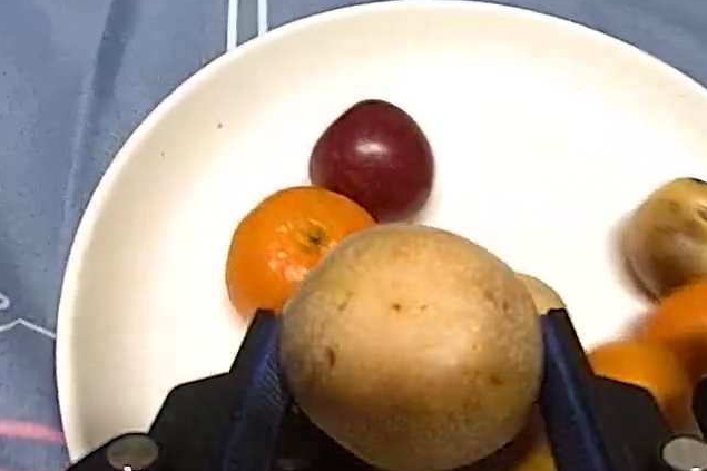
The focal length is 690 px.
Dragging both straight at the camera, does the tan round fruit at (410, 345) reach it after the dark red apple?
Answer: No.
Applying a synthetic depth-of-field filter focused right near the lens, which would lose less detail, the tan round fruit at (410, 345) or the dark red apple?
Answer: The tan round fruit.
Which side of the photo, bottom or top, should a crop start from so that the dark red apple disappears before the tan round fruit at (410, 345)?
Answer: Top.
